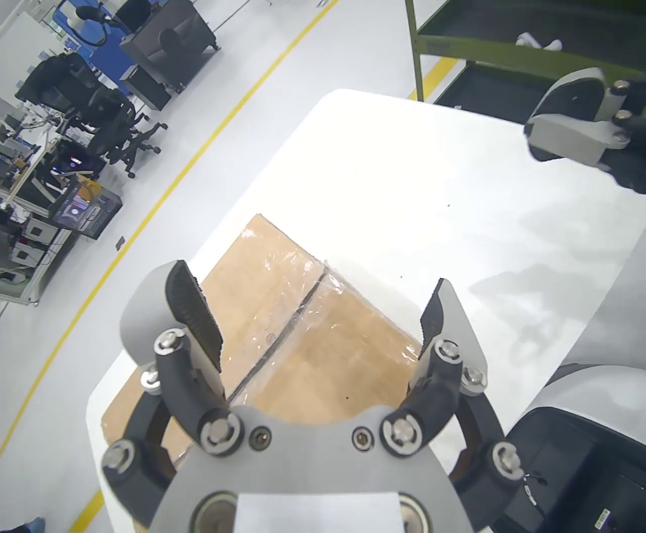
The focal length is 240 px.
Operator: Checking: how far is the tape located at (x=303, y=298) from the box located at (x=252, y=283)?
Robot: 6 centimetres
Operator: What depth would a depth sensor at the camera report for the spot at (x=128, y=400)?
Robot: 25 centimetres
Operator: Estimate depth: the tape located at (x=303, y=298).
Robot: 20 centimetres
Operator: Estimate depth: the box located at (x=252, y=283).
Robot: 24 centimetres
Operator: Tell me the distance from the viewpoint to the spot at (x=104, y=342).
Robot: 161 centimetres
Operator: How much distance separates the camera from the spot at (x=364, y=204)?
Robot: 41 centimetres
